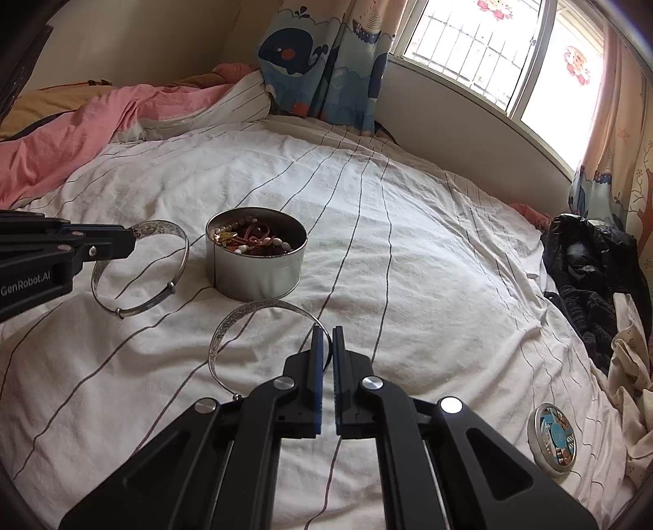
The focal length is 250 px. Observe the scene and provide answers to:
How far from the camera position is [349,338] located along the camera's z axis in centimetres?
20.3

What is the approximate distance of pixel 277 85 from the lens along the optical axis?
0.71 m

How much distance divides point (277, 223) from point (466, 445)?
258 mm

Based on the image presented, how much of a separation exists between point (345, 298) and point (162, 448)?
19.4cm

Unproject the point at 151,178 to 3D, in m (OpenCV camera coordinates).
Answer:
(-0.256, -0.138, 0.279)

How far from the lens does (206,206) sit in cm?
28.4

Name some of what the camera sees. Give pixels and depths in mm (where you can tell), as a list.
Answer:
- thin silver bangle (229, 326)
- round metal tin (257, 270): 197 mm
- small round lid (551, 440)
- wide engraved silver bangle (141, 270)

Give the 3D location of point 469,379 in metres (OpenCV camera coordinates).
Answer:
(0.138, 0.103, 0.200)

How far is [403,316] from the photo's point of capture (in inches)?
9.26

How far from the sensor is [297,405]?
7.1 centimetres

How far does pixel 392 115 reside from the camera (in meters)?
0.87

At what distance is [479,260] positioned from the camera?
48.6 centimetres

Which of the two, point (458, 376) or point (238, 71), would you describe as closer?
point (458, 376)

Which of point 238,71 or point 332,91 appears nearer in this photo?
point 238,71

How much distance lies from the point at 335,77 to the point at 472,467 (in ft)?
3.35

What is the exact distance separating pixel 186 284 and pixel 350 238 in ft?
0.69

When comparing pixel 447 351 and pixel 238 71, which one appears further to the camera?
pixel 238 71

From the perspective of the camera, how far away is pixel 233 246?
0.703 ft
